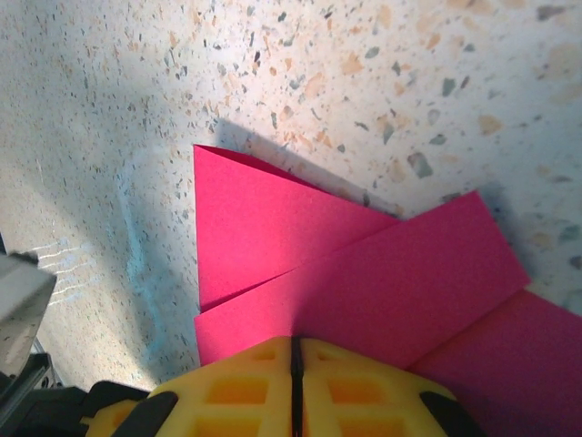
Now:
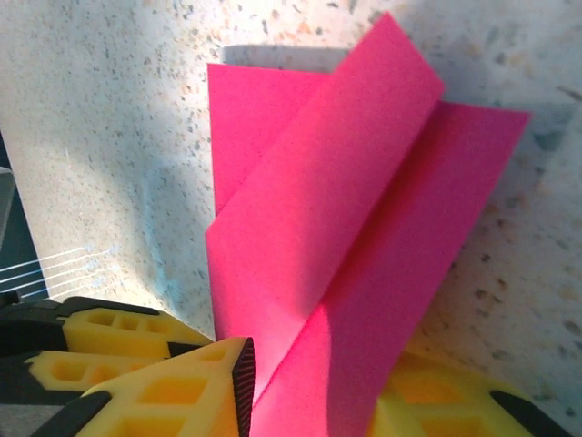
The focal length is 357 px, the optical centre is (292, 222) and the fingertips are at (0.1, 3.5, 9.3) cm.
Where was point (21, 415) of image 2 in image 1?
out of view
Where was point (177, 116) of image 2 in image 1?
[164, 176]
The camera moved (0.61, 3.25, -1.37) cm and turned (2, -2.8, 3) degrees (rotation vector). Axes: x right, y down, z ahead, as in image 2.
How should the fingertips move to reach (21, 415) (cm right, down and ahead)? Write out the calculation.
Same point in image 1: out of view, so can't triangulate
Depth by eye ≈ 9.7 cm
Right of the camera = (x - centre x) × depth / focal length = (21 - 292) × 9.7 / 357 = -7.4 cm
Down from the camera = (y - centre y) × depth / focal length = (415 - 222) × 9.7 / 357 = 5.2 cm
From the fingertips = (right, down, depth) - fingertips = (-7.4, 5.2, 9.7) - (0.1, 3.5, 9.3) = (-7.5, 1.7, 0.4) cm
Would closing now pinch that exact spot? no
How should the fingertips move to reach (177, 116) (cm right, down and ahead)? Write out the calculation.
Same point in image 1: (164, 176)
Lens distortion: small
Without the rotation = (164, 176) rotated by (-2, 2.8, -3) degrees = (182, 195)
Disparity in y = 195 - 116 = 79 px
Pixels from centre = 195 - 222 = -27 px
Depth = (focal length × move down - pixels from centre × move ahead) / disparity = (357 × 3.25 - (-27) × (-1.37)) / 79 = (1160.25 - 36.99) / 79 = 1123.26 / 79 = 14.2 cm
Right of the camera = (x - centre x) × depth / focal length = (177 - 292) × 14.2 / 357 = -4.6 cm
Down from the camera = (y - centre y) × depth / focal length = (116 - 222) × 14.2 / 357 = -4.2 cm
From the fingertips = (right, down, depth) - fingertips = (-4.6, -4.2, 14.2) - (0.1, 3.5, 9.3) = (-4.7, -7.7, 4.9) cm
Would closing now pinch that exact spot? no
